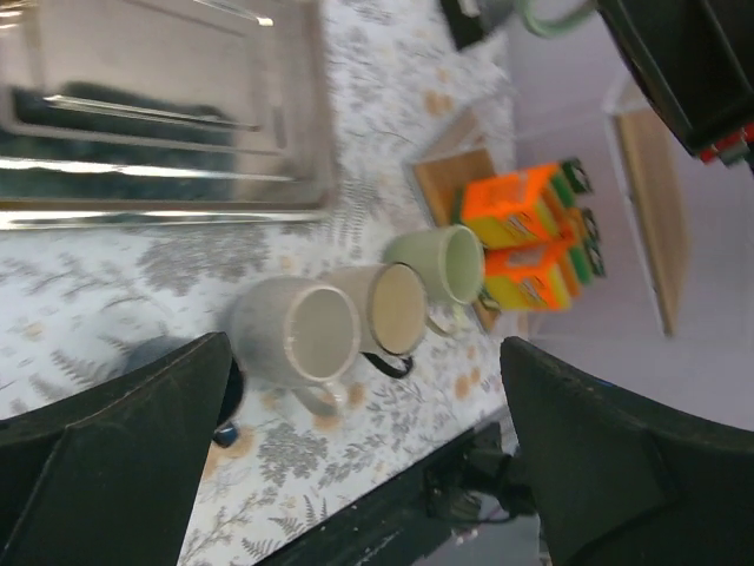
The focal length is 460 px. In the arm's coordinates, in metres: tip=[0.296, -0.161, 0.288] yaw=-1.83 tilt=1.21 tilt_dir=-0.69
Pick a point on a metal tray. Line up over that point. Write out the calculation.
Metal tray: pixel (150, 111)
Going straight down, the gripper lands at: (85, 344)
Offset right in the picture ≈ 0.026 m
Offset up in the picture ≈ 0.181 m
Picture right, in the arm's axes = (cos(yaw), sin(yaw)) = (cos(-1.83), sin(-1.83)) = (-0.256, -0.967)
Picture up, in the arm's axes = (-sin(yaw), cos(yaw)) = (0.967, -0.256)
Move = offset right · picture right + offset up · picture up = 0.026 · (-0.256, -0.967) + 0.181 · (0.967, -0.256) = (0.168, -0.071) m
Target = tip + move = (0.296, -0.161) + (0.168, -0.071) = (0.464, -0.232) m
Length of the move = √(0.168² + (-0.071)²) = 0.182 m
Lined up before the move (within 0.02 m)? 0.182 ≥ 0.02, so no
